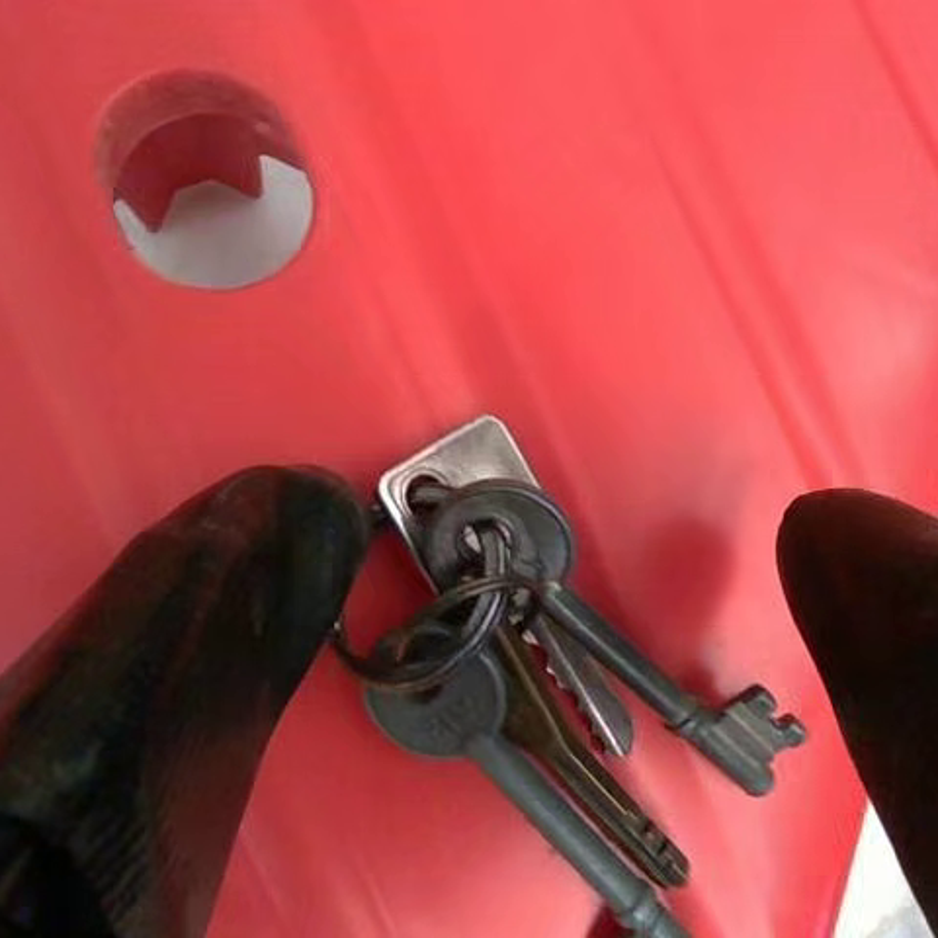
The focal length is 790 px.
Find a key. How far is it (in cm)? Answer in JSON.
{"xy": [534, 724], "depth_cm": 9.8}
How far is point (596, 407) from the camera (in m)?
0.119
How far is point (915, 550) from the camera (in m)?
0.076
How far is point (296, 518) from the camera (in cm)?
8.3
